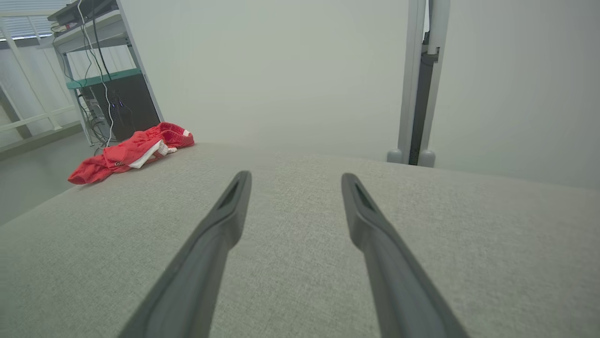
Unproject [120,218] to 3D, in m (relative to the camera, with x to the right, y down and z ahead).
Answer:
(-0.242, 0.070, 0.305)

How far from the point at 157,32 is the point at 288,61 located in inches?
21.14

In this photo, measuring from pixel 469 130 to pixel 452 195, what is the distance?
403 millimetres

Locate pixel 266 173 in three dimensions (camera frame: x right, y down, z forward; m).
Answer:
(-0.051, 0.010, 0.368)

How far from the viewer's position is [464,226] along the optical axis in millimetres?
225

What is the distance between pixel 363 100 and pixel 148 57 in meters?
0.859

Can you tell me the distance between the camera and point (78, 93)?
1.697 m

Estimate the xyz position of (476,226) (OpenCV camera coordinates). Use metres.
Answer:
(0.177, 0.058, 0.223)

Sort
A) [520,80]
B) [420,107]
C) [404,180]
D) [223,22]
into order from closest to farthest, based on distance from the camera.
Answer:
[404,180], [520,80], [420,107], [223,22]

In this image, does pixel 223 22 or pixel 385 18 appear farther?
pixel 223 22

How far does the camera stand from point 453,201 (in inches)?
10.39

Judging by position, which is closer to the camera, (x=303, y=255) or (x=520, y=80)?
(x=303, y=255)

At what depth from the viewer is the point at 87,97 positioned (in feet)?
5.394

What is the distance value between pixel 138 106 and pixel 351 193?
7.489 ft

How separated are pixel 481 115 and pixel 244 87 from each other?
697 millimetres

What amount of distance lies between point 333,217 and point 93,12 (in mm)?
1473

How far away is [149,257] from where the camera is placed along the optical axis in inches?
9.37

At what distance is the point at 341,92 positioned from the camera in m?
0.657

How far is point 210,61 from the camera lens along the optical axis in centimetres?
81.2

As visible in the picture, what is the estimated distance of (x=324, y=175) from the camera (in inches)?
13.55

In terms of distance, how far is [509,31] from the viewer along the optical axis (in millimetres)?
446

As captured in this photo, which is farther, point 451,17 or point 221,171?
point 451,17

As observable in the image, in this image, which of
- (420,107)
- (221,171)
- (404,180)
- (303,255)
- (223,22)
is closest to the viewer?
(303,255)
